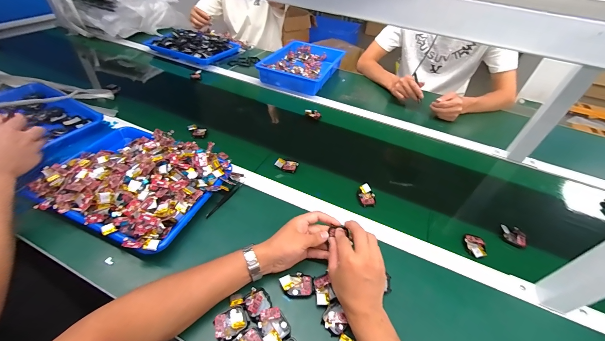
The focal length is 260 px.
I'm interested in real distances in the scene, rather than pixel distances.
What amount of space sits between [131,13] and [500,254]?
1.45 m

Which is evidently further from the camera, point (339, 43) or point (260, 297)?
point (339, 43)

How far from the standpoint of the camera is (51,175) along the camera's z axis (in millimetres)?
502

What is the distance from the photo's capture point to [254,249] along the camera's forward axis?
41.5 centimetres

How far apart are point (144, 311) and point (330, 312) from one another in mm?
258

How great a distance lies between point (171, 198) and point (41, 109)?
21.98 inches

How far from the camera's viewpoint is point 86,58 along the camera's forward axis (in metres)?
1.16

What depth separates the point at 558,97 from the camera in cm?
60.2

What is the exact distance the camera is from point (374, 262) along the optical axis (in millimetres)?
383

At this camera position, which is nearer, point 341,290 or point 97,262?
point 341,290

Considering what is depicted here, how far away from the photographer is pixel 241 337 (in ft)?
1.22

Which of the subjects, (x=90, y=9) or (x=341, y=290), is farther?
(x=90, y=9)

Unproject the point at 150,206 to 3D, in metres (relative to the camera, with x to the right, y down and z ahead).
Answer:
(-0.274, 0.065, 0.470)

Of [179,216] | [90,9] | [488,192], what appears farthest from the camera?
[90,9]

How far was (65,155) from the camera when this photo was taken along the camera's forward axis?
61.2 cm

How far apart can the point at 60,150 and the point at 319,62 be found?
881 millimetres

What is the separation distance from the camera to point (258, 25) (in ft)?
4.00

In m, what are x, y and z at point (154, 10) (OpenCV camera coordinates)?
(-0.650, -0.705, 1.145)

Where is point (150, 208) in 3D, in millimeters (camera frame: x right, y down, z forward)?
(-275, 68, 469)

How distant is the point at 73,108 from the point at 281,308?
2.595ft

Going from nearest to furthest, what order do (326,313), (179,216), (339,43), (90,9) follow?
(326,313), (179,216), (90,9), (339,43)

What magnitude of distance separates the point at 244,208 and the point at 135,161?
23.5cm

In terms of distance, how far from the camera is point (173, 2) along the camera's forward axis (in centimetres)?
121.6
